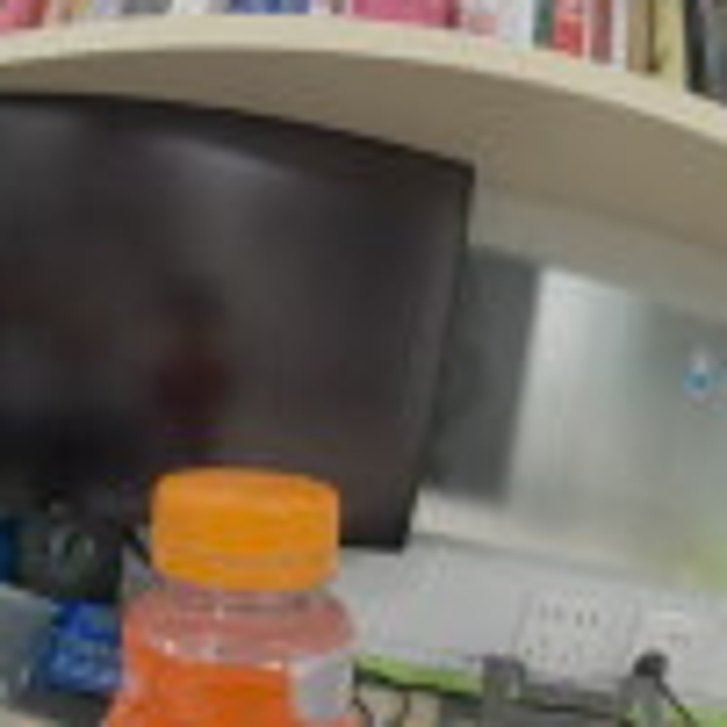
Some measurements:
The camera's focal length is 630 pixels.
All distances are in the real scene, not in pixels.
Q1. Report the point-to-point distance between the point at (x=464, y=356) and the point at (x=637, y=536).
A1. 24.8 cm

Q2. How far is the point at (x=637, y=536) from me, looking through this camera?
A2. 56.6 cm

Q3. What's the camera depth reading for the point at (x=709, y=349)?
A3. 56.0 cm

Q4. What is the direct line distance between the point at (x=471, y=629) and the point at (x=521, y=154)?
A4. 41.1 cm

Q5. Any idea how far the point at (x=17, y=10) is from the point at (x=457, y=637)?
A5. 66.4 cm

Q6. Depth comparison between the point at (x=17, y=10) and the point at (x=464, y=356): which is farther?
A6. the point at (x=464, y=356)

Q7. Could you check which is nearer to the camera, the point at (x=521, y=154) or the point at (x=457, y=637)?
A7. the point at (x=521, y=154)

